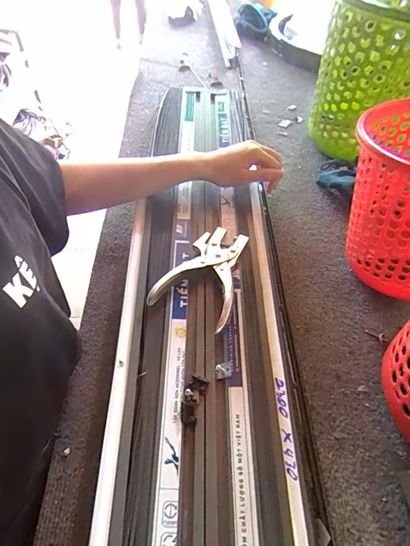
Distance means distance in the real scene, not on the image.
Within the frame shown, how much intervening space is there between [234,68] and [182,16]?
295 millimetres

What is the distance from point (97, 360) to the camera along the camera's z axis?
0.39 metres

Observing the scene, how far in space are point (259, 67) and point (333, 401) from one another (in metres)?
0.76

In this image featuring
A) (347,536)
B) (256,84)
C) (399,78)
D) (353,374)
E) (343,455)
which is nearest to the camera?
(347,536)

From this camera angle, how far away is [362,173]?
38.3cm

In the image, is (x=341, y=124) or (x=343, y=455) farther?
(x=341, y=124)

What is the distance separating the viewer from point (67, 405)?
361mm

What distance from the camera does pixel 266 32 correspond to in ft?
2.69

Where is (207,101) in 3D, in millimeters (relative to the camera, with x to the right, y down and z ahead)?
(6, -345, 675)

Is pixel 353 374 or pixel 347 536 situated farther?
pixel 353 374

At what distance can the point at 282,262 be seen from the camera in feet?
1.59

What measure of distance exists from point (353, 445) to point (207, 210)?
35.3cm

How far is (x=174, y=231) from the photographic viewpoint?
18.92 inches

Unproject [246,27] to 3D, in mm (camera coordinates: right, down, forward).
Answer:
(105, -612, 837)

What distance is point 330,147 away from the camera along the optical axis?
0.60 metres

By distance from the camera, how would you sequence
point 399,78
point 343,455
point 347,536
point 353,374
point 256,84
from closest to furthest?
point 347,536 → point 343,455 → point 353,374 → point 399,78 → point 256,84

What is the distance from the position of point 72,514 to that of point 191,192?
1.382 feet

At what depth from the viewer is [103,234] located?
0.50m

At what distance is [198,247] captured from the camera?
1.467 ft

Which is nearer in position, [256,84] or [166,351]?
[166,351]

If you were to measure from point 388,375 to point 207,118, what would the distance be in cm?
53.0

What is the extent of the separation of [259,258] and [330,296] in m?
0.11

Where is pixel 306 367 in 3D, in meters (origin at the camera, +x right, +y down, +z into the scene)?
(0.119, 0.111, 0.394)
